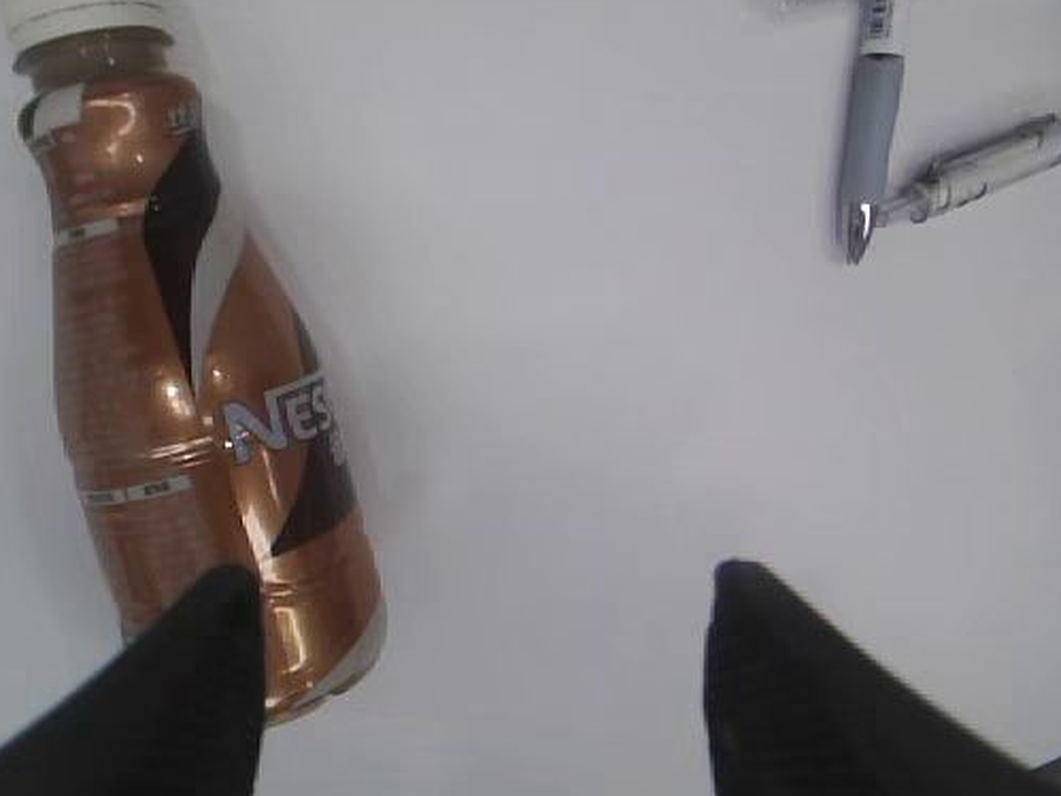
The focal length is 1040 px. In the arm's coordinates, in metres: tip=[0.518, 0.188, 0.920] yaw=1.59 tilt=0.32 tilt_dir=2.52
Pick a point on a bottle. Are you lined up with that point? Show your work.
Bottle: pixel (200, 430)
Going straight down, the gripper lands at: (364, 418)
Gap right in the image: about -0.038 m
Gap up in the image: about 0.008 m
Image right, in the arm's axes = (cos(yaw), sin(yaw)) = (cos(1.59), sin(1.59)) = (-0.019, 1.000)
Image up, in the arm's axes = (-sin(yaw), cos(yaw)) = (-1.000, -0.019)
Move = gap right * image right + gap up * image up = -0.038 * (-0.019, 1.000) + 0.008 * (-1.000, -0.019) = (-0.007, -0.038) m
Goal = tip + move = (0.518, 0.188) + (-0.007, -0.038) = (0.511, 0.150) m
Distance to move = sqrt((-0.007)^2 + (-0.038)^2) = 0.039 m
Lined up (within 0.02 m)? 0.039 >= 0.02, so no
